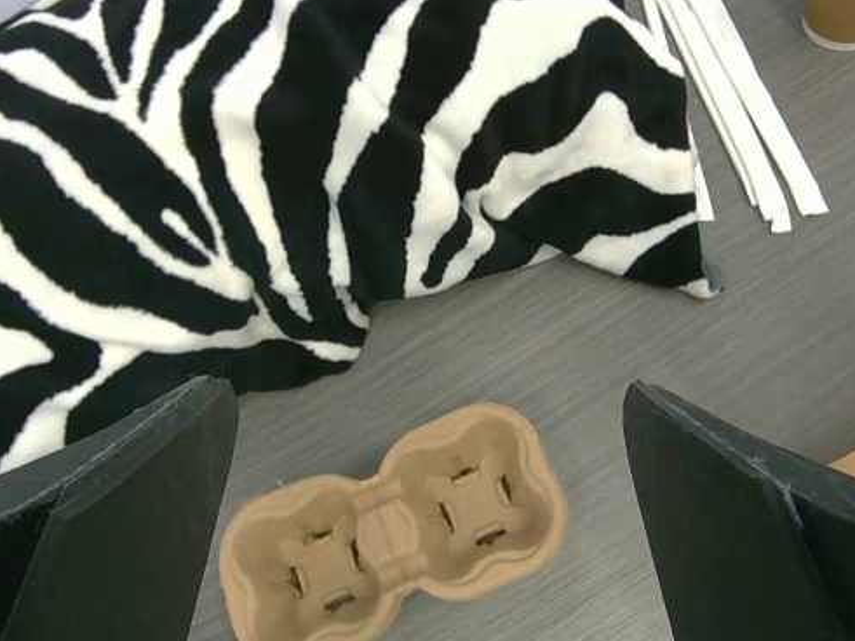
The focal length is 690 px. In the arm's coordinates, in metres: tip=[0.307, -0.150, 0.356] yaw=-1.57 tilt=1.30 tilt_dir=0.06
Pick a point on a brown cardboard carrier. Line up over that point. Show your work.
Brown cardboard carrier: at (460, 516)
Where the gripper would land: (525, 531)
Gap right in the picture: about -0.044 m
Gap up in the picture: about 0.013 m
Picture right, in the arm's axes = (cos(yaw), sin(yaw)) = (cos(-1.57), sin(-1.57)) = (0.001, -1.000)
Picture up, in the arm's axes = (-sin(yaw), cos(yaw)) = (1.000, 0.001)
Move = gap right * picture right + gap up * picture up = -0.044 * (0.001, -1.000) + 0.013 * (1.000, 0.001) = (0.013, 0.044) m
Target = tip + move = (0.307, -0.150) + (0.013, 0.044) = (0.320, -0.106) m
Distance to move = sqrt(0.013^2 + 0.044^2) = 0.046 m
Lined up before the move (within 0.02 m)? 0.046 >= 0.02, so no
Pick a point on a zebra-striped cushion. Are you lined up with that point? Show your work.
Zebra-striped cushion: at (316, 105)
Where the gripper would land: (525, 531)
Gap right in the picture: about -0.103 m
Gap up in the picture: about 0.230 m
Picture right, in the arm's axes = (cos(yaw), sin(yaw)) = (cos(-1.57), sin(-1.57)) = (0.001, -1.000)
Picture up, in the arm's axes = (-sin(yaw), cos(yaw)) = (1.000, 0.001)
Move = gap right * picture right + gap up * picture up = -0.103 * (0.001, -1.000) + 0.230 * (1.000, 0.001) = (0.230, 0.103) m
Target = tip + move = (0.307, -0.150) + (0.230, 0.103) = (0.537, -0.047) m
Distance to move = sqrt(0.230^2 + 0.103^2) = 0.252 m
Lined up (within 0.02 m)? 0.252 >= 0.02, so no
